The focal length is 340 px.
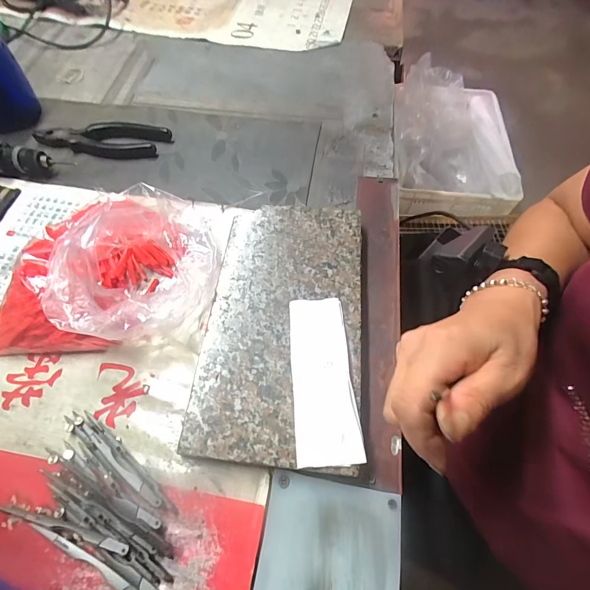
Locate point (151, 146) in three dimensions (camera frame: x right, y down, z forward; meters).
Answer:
(-0.179, -0.186, 0.422)

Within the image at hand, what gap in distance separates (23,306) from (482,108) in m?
1.365

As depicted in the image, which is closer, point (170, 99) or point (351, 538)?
point (351, 538)

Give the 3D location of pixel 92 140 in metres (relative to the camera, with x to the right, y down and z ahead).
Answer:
(-0.255, -0.195, 0.425)

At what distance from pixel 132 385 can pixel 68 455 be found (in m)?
0.065

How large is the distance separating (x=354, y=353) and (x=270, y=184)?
0.231 m

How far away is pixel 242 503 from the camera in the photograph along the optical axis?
25.0cm

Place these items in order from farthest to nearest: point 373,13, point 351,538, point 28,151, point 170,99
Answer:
point 373,13 → point 170,99 → point 28,151 → point 351,538

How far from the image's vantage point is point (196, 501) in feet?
0.824

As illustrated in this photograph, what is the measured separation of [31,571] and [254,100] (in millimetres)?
544

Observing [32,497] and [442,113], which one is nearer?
[32,497]

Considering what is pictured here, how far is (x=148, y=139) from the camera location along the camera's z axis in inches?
17.19

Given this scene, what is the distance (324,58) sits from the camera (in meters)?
0.507

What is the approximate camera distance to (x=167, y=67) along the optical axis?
522 millimetres

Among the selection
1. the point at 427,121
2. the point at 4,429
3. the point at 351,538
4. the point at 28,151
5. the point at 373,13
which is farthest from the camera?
the point at 427,121

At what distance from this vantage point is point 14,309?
0.292m

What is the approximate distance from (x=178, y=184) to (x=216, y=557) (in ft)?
1.210

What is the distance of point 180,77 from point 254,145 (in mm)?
198

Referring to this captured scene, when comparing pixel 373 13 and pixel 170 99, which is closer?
pixel 170 99

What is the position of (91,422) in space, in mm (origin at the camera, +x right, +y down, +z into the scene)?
(-165, 104, 274)

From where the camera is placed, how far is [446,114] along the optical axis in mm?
1093

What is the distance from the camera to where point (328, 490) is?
24.9 cm

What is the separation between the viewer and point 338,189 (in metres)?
0.396
